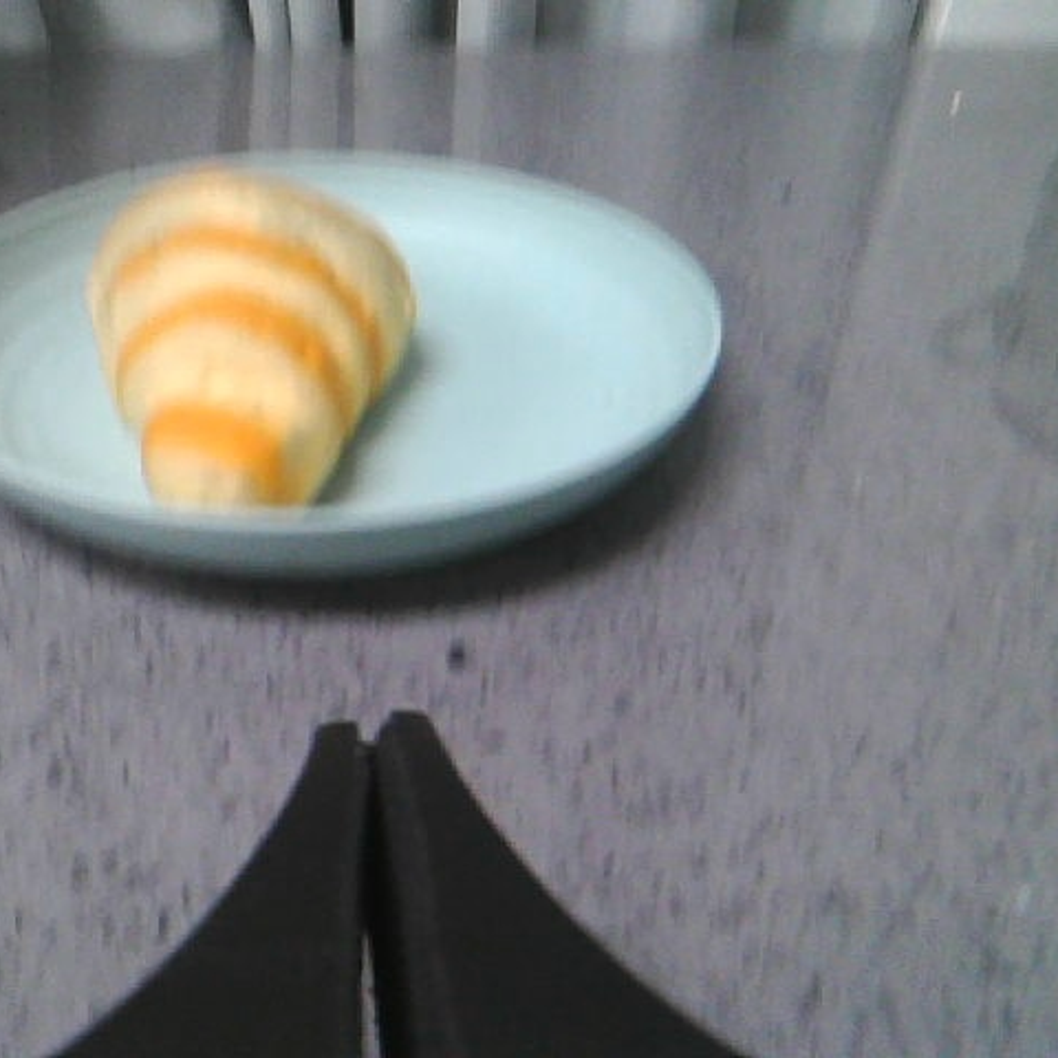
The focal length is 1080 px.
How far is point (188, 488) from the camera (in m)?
0.21
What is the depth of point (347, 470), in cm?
25.6
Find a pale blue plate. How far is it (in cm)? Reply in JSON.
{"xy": [567, 331], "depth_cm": 30.9}
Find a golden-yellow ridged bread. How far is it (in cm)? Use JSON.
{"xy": [250, 303], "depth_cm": 23.6}
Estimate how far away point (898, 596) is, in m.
0.22
